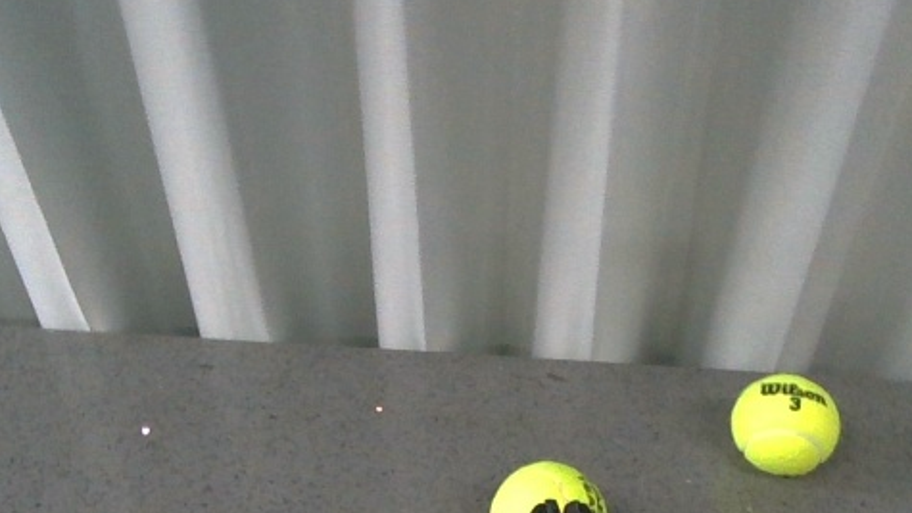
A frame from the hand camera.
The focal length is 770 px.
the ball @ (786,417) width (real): 6.9 centimeters
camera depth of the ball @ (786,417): 50.2 centimeters
